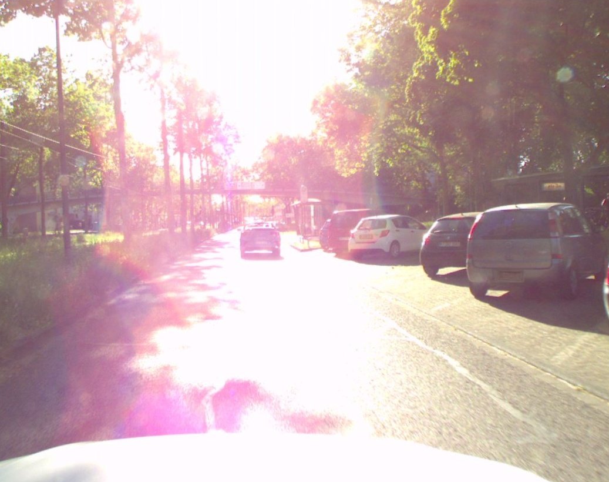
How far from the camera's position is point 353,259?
21044mm

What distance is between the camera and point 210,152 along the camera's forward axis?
2141 inches

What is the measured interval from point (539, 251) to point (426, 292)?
247 centimetres

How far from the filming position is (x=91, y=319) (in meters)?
8.69

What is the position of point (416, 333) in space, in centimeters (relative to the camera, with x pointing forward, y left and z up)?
(797, -143, -121)

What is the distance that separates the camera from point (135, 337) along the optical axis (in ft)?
24.2

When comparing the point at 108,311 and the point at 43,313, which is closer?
the point at 43,313

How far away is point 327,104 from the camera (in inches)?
1626

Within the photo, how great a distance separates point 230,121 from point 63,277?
57.0m

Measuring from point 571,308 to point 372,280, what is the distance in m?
5.49

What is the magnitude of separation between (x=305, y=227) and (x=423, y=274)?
967 inches

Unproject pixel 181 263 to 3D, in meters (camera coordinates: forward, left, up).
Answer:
(20.67, 4.61, -0.79)

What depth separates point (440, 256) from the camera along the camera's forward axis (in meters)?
14.1

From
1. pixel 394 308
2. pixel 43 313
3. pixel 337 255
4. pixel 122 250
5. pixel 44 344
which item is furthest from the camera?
pixel 337 255

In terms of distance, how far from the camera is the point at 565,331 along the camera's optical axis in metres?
7.69

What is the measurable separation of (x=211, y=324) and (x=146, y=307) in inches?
82.2

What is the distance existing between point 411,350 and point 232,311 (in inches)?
143

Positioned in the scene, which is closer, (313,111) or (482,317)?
(482,317)

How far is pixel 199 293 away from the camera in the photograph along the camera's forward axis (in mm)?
12059

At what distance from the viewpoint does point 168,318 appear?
8802 millimetres

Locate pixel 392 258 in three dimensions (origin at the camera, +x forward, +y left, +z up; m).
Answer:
(20.15, -2.87, -0.58)

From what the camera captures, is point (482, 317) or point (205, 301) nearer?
point (482, 317)

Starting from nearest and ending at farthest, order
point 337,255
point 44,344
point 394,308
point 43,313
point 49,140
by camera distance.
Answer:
point 44,344
point 43,313
point 394,308
point 337,255
point 49,140
